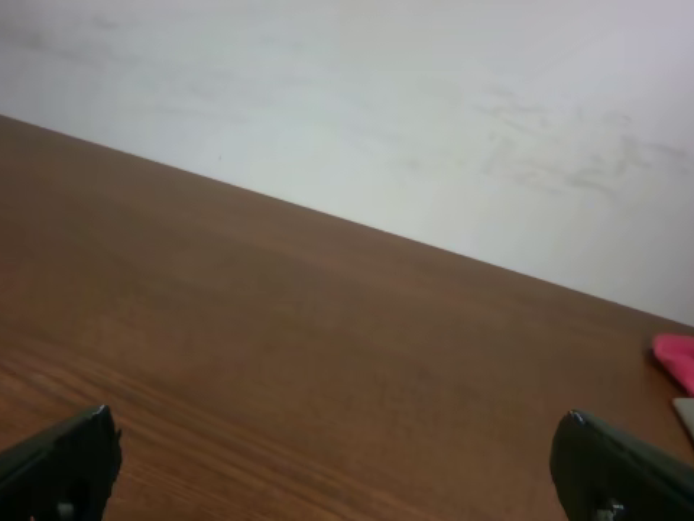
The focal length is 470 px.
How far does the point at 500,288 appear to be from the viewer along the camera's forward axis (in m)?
0.569

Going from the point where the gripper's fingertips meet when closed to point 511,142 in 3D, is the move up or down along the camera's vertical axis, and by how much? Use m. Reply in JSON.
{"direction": "up", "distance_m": 0.173}

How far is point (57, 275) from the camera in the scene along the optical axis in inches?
15.98

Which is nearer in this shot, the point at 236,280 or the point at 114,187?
the point at 236,280

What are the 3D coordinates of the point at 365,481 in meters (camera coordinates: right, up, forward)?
(0.011, -0.138, 0.294)

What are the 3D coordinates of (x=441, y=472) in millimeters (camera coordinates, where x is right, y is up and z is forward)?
(63, -141, 313)

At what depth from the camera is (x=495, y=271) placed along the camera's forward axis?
23.92 inches

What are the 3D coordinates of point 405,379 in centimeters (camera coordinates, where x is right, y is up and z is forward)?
(4.8, -9.8, 38.6)

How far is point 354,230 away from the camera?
2.048ft

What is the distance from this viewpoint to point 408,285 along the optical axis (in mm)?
524

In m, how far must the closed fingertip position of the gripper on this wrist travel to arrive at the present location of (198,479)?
0.215

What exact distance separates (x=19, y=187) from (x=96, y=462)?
572 millimetres

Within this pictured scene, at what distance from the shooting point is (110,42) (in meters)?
0.630

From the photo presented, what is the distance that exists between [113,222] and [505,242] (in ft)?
1.548

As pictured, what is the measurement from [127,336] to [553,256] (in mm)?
498

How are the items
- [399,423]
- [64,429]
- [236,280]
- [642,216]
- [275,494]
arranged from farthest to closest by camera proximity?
[642,216] > [236,280] > [399,423] > [275,494] > [64,429]

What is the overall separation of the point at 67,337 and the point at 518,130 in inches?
19.76

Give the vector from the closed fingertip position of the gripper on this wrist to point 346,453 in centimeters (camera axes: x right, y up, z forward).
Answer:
(0.2, -9.3, 21.4)

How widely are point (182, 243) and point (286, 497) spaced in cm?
31.0

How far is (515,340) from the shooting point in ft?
1.550

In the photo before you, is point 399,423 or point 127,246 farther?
point 127,246

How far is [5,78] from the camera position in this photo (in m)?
0.696

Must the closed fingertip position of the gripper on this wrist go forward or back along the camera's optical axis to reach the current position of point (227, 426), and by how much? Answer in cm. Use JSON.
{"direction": "forward", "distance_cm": 21.3}

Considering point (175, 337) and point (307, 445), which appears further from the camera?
point (175, 337)

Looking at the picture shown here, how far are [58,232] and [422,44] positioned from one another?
17.45 inches

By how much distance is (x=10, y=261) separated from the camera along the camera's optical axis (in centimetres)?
41.0

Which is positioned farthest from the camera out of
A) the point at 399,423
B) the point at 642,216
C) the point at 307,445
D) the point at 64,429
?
the point at 642,216
